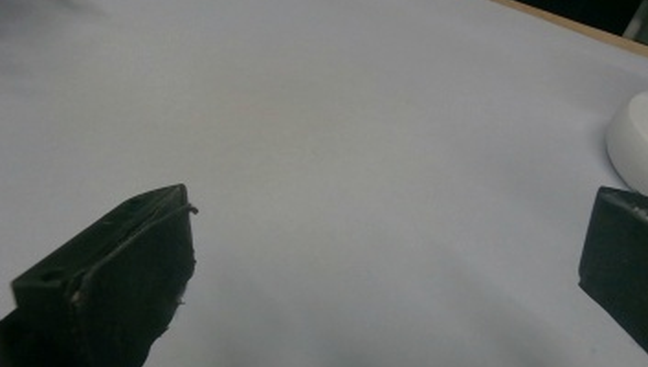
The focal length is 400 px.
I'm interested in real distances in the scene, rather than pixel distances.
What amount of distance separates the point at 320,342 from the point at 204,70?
20.8cm

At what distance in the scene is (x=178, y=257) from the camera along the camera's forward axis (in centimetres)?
8.1

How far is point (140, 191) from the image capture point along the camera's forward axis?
194mm

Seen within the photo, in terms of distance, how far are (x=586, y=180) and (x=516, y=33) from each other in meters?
0.209

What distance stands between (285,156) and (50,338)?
0.543ft

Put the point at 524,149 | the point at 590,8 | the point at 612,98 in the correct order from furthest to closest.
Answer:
the point at 590,8 > the point at 612,98 > the point at 524,149

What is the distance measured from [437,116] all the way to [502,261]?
0.371 ft

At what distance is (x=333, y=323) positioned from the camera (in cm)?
15.1

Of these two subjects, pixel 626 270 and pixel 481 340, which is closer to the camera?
pixel 626 270

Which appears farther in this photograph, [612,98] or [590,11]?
[590,11]

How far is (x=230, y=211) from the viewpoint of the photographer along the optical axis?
0.618 ft

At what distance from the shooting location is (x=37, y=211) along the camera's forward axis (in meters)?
0.183

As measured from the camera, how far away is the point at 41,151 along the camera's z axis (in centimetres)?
21.1

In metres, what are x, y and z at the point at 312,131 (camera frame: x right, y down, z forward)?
(-0.006, -0.031, 0.237)

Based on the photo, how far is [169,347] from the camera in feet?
0.466

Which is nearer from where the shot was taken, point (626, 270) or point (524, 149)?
point (626, 270)

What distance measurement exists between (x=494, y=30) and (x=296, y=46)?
196 millimetres

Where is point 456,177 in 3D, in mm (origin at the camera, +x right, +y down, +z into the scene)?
(72, -4, 214)

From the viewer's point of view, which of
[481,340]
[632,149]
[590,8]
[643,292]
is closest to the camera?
[643,292]

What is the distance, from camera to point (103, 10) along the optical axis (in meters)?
0.341

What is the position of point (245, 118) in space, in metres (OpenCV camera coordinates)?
(-0.047, -0.039, 0.242)

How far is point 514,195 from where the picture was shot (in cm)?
20.7

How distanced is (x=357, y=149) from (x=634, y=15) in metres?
1.687
